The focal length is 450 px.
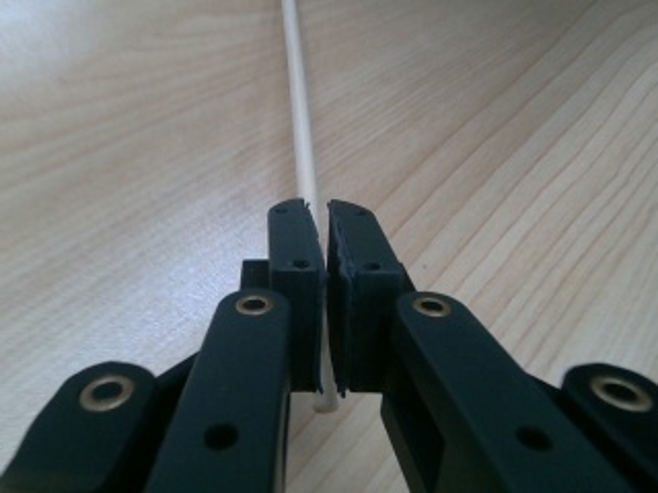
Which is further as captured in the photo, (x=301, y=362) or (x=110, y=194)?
(x=110, y=194)

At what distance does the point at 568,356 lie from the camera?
0.151 metres

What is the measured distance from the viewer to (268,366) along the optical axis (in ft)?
0.205

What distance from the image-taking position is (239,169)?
0.148 m

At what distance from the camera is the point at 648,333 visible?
16.2 centimetres

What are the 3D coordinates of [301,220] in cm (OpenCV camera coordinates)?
(-0.7, -0.6, 10.1)

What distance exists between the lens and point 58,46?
5.88 inches

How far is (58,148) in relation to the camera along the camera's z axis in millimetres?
134

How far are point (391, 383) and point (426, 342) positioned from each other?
1.8cm

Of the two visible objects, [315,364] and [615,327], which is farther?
[615,327]

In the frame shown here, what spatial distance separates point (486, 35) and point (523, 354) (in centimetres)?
14.5

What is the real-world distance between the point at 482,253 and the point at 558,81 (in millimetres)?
103

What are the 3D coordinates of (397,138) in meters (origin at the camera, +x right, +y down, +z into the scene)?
(0.025, -0.041, 0.171)

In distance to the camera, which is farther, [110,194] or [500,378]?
[110,194]

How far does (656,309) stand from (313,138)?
136 millimetres

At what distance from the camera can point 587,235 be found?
0.572 feet

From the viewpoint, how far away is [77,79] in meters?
0.146

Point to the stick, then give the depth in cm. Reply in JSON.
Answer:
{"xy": [301, 114], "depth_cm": 16.1}
